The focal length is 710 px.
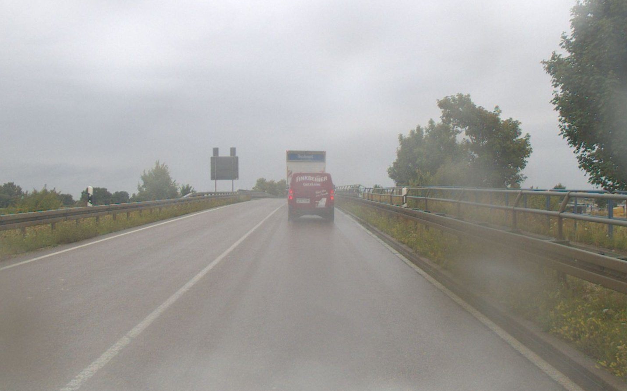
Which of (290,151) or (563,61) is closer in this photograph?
(563,61)

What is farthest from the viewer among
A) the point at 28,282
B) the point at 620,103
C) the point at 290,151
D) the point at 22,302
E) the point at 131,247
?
the point at 290,151

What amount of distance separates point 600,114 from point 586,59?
80.4 inches

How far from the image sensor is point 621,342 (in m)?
5.77

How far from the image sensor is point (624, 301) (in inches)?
297

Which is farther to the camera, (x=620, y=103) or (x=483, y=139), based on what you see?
(x=483, y=139)

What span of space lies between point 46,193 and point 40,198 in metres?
0.27

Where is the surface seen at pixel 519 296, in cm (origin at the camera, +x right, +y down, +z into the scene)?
(239, 112, 827)

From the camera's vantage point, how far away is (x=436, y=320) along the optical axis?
7.91 m

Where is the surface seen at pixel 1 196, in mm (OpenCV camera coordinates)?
(-11546, 20, 26393)

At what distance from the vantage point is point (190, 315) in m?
8.11

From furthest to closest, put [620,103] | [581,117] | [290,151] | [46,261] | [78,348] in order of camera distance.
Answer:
[290,151]
[581,117]
[620,103]
[46,261]
[78,348]

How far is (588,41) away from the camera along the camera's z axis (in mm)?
19599

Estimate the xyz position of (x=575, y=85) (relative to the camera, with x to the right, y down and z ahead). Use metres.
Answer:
(7.38, -2.97, 19.95)

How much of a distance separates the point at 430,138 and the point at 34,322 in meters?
45.0

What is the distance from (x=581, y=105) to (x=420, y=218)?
5633 millimetres

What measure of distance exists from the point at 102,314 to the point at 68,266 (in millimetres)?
4955

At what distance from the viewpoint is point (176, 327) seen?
7480mm

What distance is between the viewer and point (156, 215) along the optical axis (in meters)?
29.3

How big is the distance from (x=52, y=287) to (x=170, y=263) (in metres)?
3.09

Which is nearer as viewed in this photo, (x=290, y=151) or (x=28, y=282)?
(x=28, y=282)

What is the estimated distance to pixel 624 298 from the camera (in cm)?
756

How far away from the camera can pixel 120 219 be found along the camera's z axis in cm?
2516
